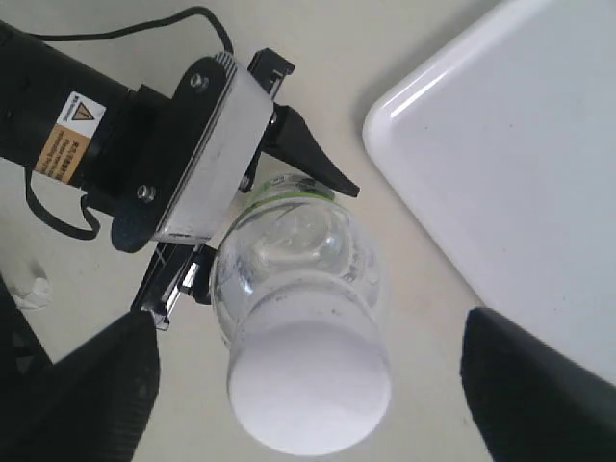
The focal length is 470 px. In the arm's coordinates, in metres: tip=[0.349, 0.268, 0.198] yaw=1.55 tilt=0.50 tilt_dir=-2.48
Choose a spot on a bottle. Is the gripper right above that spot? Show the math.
Bottle: at (298, 291)
Where the gripper would land: (312, 346)
Gap right in the picture ≈ -0.005 m
Gap up in the picture ≈ 0.013 m
Picture right, in the arm's axes = (cos(yaw), sin(yaw)) = (cos(1.55), sin(1.55)) = (0.021, 1.000)
Picture up, in the arm's axes = (-sin(yaw), cos(yaw)) = (-1.000, 0.021)
Move = gap right × picture right + gap up × picture up = -0.005 × (0.021, 1.000) + 0.013 × (-1.000, 0.021) = (-0.013, -0.005) m
Target = tip + move = (0.349, 0.268) + (-0.013, -0.005) = (0.336, 0.263) m
Length of the move = √((-0.013)² + (-0.005)²) = 0.014 m
Lined up (within 0.02 m)? 0.014 < 0.02, so yes
